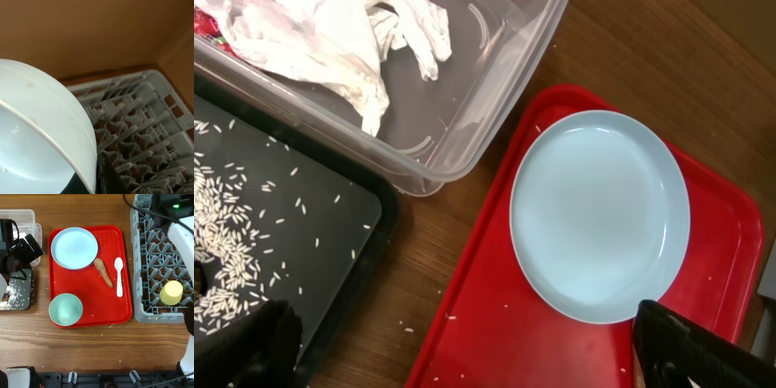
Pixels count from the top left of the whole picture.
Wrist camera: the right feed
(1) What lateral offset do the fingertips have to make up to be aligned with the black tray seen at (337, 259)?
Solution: For the black tray seen at (337, 259): 0.096 meters to the left.
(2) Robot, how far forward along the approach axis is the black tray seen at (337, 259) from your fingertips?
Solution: About 0.139 meters, forward only.
